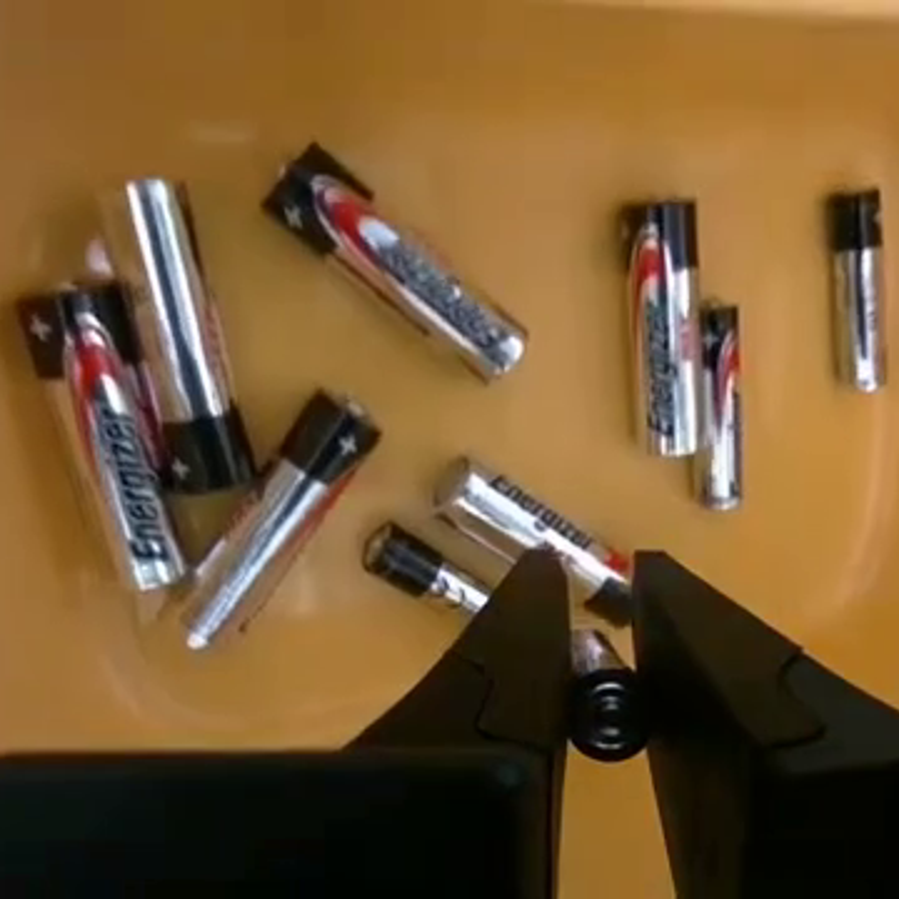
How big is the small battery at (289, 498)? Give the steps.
Real size: about 5.4 cm
Opposite edges: (187, 644), (356, 403)
Apparent size = sqrt((356 - 187)^2 + (644 - 403)^2) = 294 px
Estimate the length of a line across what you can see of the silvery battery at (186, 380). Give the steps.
Real size: about 5.1 cm
Opposite edges: (136, 180), (214, 490)
Apparent size = sqrt((214 - 136)^2 + (490 - 180)^2) = 320 px
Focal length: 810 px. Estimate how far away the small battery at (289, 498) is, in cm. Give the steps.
Distance from the camera = focal length * real size / apparent size = 810 * 5.4 / 294 = 14.9 cm
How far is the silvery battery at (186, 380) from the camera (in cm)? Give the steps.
Distance from the camera = focal length * real size / apparent size = 810 * 5.1 / 320 = 12.9 cm
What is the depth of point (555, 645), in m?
0.081
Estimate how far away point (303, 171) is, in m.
0.135
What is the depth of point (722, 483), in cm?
17.8
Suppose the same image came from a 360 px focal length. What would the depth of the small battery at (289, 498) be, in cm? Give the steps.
Distance from the camera = focal length * real size / apparent size = 360 * 5.4 / 294 = 6.6 cm
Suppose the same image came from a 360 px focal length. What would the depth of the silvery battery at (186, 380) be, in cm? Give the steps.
Distance from the camera = focal length * real size / apparent size = 360 * 5.1 / 320 = 5.7 cm
